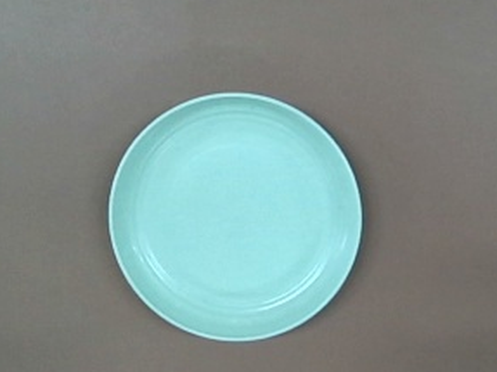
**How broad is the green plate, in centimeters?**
19.9 cm.

